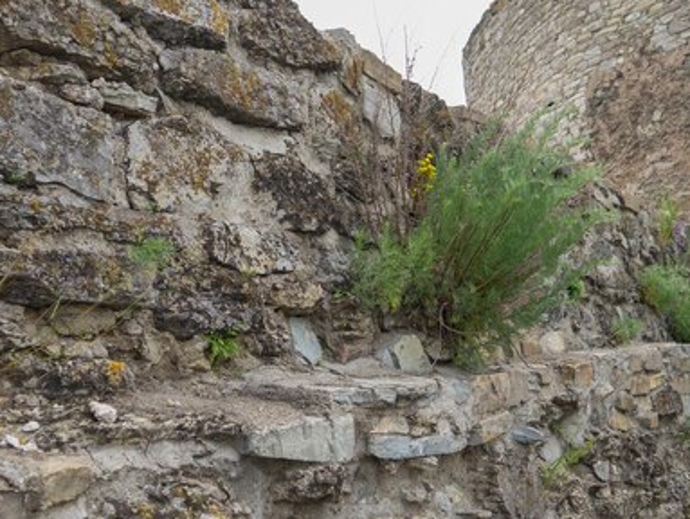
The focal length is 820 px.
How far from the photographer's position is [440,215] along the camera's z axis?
223 cm

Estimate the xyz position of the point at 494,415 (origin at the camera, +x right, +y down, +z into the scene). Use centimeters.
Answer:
(38, 40, 214)

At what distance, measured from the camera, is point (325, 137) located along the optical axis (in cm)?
225

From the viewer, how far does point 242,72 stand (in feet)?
6.64

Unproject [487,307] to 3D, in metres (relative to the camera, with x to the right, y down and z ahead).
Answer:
(0.38, 0.13, 2.24)

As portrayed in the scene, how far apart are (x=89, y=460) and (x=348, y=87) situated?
1395mm

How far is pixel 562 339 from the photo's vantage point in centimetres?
309

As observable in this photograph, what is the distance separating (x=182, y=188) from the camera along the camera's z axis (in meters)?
1.83

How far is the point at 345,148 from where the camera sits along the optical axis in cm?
229

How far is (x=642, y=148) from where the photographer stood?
7.97 meters

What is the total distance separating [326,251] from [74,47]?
32.5 inches

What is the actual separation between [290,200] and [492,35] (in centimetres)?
871

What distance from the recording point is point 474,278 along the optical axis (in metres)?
2.22

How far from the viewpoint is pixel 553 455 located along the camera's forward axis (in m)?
2.43

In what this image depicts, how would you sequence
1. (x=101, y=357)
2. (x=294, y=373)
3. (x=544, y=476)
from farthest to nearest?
(x=544, y=476)
(x=294, y=373)
(x=101, y=357)

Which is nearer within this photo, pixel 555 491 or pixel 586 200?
pixel 555 491

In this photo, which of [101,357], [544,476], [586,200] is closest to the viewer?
[101,357]

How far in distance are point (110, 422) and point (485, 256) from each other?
1147mm

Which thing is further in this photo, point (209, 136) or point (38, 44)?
point (209, 136)

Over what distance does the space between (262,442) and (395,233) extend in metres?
0.91

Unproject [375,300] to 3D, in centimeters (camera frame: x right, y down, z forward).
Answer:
(8, 11, 217)

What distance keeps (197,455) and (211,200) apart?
2.10 ft

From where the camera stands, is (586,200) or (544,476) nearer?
(544,476)
